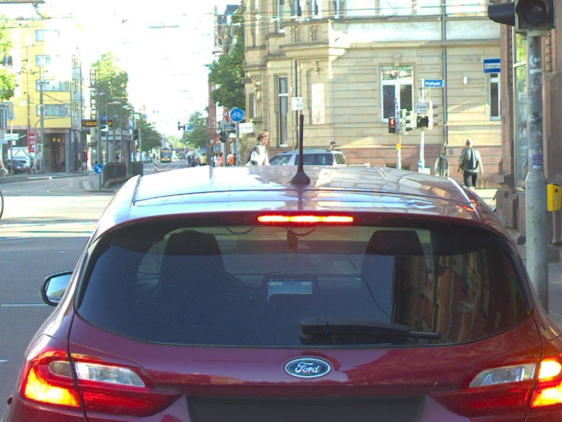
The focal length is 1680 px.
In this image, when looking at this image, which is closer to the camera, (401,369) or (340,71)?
(401,369)

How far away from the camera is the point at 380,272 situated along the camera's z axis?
13.8ft

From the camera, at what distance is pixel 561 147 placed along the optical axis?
780 inches

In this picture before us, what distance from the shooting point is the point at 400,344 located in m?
4.21

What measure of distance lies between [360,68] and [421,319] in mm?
58628

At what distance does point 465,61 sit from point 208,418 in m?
58.8

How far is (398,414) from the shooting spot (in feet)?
13.9

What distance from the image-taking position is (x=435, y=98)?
62.6m

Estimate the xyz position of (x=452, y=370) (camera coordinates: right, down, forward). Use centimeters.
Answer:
(43, 39, 418)

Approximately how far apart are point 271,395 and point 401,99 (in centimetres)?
6464

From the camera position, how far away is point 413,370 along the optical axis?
4.21m

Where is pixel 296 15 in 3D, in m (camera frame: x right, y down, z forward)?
(0.63, -8.03, 69.73)

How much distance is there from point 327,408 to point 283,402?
4.3 inches

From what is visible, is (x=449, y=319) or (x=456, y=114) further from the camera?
(x=456, y=114)

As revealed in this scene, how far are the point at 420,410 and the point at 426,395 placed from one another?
0.04 meters

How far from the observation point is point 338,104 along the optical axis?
62965 mm

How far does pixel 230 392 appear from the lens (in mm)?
4119

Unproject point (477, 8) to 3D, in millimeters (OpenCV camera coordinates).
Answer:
(7286, -7421, 62014)

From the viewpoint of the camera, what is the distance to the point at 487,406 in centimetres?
422

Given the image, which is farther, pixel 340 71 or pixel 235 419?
pixel 340 71

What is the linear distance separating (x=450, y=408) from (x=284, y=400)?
1.39ft
